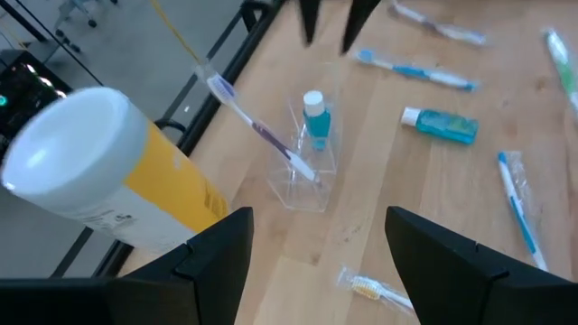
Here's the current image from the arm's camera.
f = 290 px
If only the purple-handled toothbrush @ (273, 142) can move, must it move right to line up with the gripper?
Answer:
yes
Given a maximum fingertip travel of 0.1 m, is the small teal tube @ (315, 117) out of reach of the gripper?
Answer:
yes
